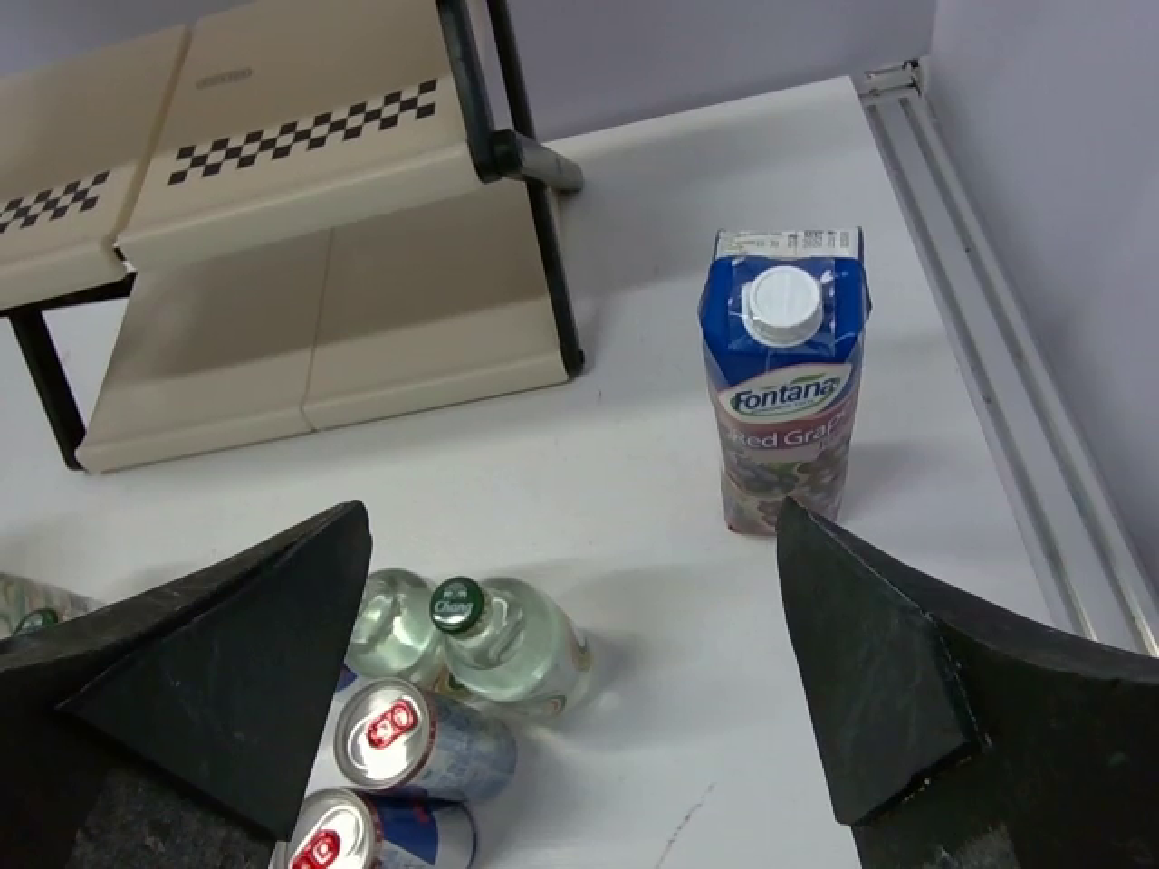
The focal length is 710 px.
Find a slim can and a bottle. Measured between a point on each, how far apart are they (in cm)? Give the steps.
Slim can: at (408, 741), depth ≈ 34.2 cm
Bottle: at (517, 652), depth ≈ 35.6 cm
Difference in the image plane ≈ 6.4 cm
Depth difference = 35.6 − 34.2 = 1.4 cm
Total distance = √(difference in the image plane² + depth difference²) = √(6.4² + 1.4²) = 6.6 cm
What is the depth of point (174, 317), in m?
0.701
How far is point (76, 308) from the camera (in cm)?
78.5
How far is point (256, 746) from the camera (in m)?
0.102
